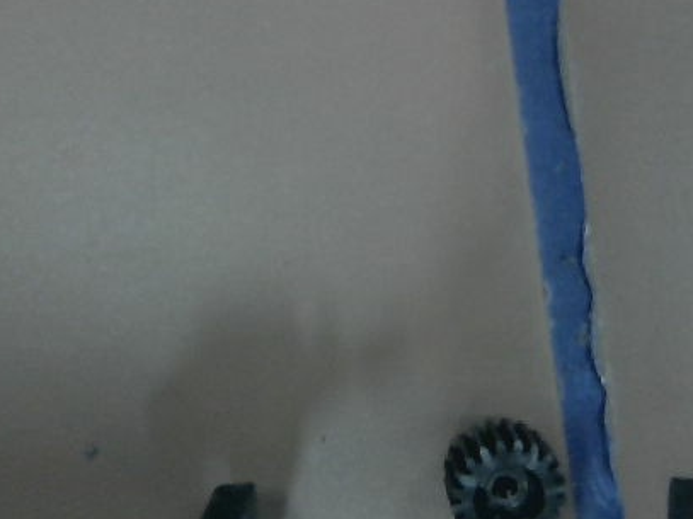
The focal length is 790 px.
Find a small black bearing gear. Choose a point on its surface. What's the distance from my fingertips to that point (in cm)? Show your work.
Where the fingertips would meet: at (459, 509), depth ≈ 16.0 cm
Small black bearing gear: at (506, 484), depth ≈ 15.1 cm
Ahead = object depth − fingertip depth = 15.1 − 16.0 = -0.9 cm
Right of the fingertips ≈ 0.8 cm
Down from the fingertips ≈ -0.8 cm
Distance = √(ahead² + right² + down²) = √((-0.9)² + 0.8² + (-0.8)²) = 1.4 cm
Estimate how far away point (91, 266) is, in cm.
14.2
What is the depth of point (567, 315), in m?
0.152
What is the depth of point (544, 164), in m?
0.146
